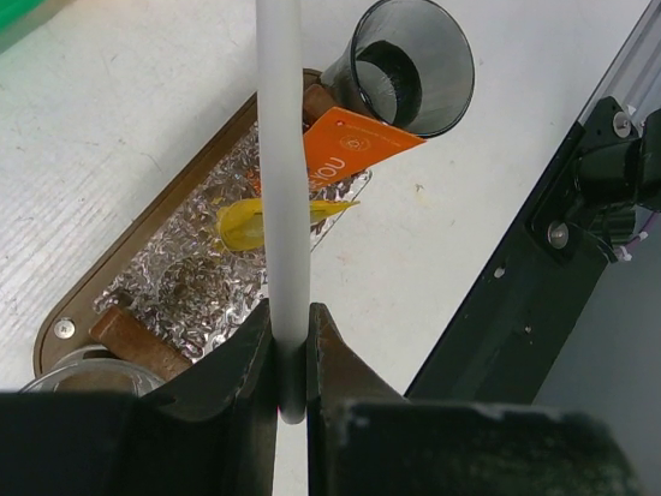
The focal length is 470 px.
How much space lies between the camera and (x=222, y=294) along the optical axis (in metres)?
0.265

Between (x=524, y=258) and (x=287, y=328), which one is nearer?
(x=287, y=328)

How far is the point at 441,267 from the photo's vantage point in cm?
45.1

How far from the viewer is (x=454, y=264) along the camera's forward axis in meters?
0.457

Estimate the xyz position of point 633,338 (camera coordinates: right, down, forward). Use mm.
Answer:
(362, 108, 573)

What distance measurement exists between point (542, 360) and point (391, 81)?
341mm

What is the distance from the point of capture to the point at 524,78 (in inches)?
19.71

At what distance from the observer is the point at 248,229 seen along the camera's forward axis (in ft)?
0.809

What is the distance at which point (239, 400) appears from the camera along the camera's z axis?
0.071 metres

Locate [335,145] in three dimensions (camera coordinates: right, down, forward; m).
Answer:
(0.002, -0.048, 0.225)

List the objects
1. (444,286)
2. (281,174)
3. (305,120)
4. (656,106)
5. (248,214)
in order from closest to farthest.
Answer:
(281,174)
(248,214)
(305,120)
(444,286)
(656,106)

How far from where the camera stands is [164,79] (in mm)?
345

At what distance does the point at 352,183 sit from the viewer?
0.992 feet

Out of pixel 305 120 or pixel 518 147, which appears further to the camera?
pixel 518 147

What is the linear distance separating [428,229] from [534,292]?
14.8cm

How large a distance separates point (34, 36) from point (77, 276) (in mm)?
164

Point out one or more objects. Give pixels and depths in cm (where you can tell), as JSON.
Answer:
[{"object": "dark-brown oval wooden-looking tray", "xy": [73, 314], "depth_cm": 29.1}, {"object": "slim white plastic toothbrush", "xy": [280, 144]}, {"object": "yellow wedge-shaped toothpaste tube", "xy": [248, 221], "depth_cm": 24.4}, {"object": "orange toothpaste tube", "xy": [355, 144], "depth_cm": 22.3}]

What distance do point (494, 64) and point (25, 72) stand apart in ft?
1.361
